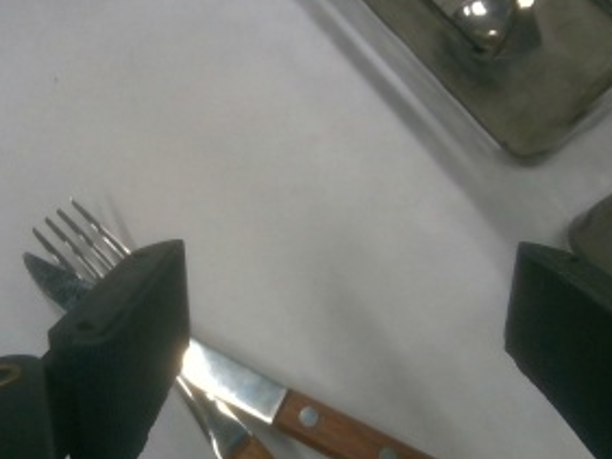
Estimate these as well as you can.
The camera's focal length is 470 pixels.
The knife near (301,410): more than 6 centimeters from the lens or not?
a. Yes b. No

a

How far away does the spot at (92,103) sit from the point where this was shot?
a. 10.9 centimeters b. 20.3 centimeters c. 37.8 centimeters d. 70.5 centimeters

b

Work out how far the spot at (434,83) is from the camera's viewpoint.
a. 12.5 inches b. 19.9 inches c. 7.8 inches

c

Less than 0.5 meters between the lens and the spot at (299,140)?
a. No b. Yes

b

